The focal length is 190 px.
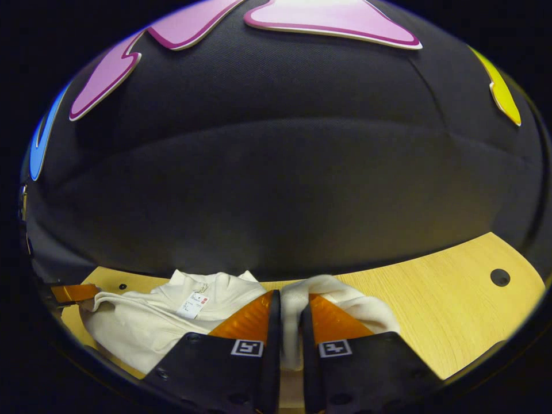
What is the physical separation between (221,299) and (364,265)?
0.784 feet

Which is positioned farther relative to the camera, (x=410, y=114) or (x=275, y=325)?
(x=410, y=114)

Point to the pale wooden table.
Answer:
(436, 310)

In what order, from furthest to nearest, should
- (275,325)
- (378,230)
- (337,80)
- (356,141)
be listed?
(378,230) → (356,141) → (337,80) → (275,325)

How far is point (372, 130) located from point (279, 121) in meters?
0.079

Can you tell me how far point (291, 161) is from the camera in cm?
15.0

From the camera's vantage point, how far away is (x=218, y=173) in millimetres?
157

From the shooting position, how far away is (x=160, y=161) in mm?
144

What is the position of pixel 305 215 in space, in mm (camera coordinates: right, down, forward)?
(31, 10, 190)

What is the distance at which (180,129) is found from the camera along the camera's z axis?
12.5cm

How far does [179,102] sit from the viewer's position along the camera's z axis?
109 mm

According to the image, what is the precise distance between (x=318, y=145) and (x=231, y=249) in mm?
176

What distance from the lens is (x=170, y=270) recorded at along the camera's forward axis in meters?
0.287

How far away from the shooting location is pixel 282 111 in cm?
12.1

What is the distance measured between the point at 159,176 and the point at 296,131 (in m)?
0.137

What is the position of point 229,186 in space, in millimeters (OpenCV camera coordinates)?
(-43, -22, 165)

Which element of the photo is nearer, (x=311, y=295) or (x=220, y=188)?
(x=311, y=295)

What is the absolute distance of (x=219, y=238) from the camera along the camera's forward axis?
0.216 meters
